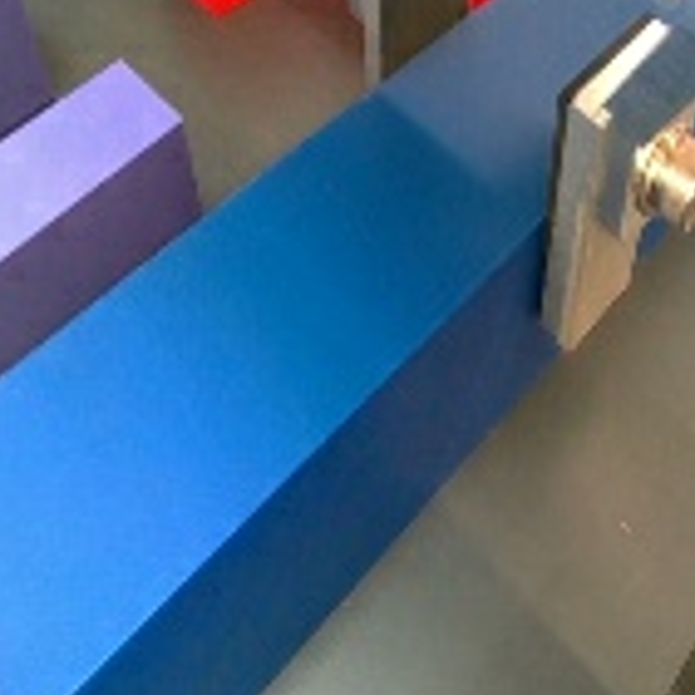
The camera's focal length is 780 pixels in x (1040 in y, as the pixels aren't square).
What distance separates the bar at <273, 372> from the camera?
about 12.4 cm

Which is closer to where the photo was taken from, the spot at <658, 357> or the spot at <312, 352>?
the spot at <312, 352>

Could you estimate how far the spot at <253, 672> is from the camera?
about 12.1 cm

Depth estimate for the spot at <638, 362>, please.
about 15.1 cm

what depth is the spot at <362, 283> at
about 13.2 cm

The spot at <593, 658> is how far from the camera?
about 12.3 cm

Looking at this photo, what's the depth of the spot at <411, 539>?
about 13.6 cm

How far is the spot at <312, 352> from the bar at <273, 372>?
about 0.7 cm

